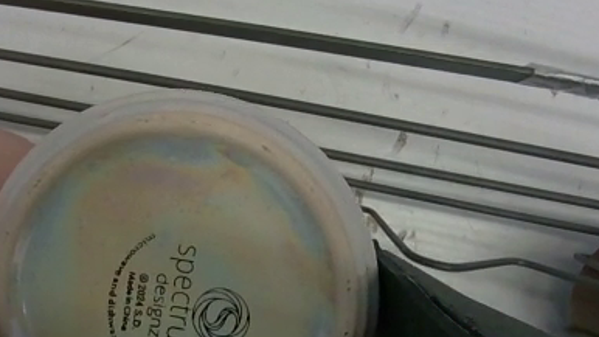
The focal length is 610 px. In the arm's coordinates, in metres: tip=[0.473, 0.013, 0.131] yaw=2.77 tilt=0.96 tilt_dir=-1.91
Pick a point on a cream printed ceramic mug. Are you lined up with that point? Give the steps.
Cream printed ceramic mug: at (176, 277)
Where the gripper would land, going straight down: (178, 297)
Gap right in the picture ≈ 0.001 m
Gap up in the picture ≈ 0.006 m
Picture right, in the arm's axes = (cos(yaw), sin(yaw)) = (cos(2.77), sin(2.77)) = (-0.932, 0.363)
Picture up, in the arm's axes = (-sin(yaw), cos(yaw)) = (-0.363, -0.932)
Move = gap right × picture right + gap up × picture up = 0.001 × (-0.932, 0.363) + 0.006 × (-0.363, -0.932) = (-0.003, -0.005) m
New position = tip + move = (0.473, 0.013) + (-0.003, -0.005) = (0.470, 0.008) m
Length of the move = √((-0.003)² + (-0.005)²) = 0.006 m
Lined up (within 0.02 m)? 0.006 < 0.02, so yes
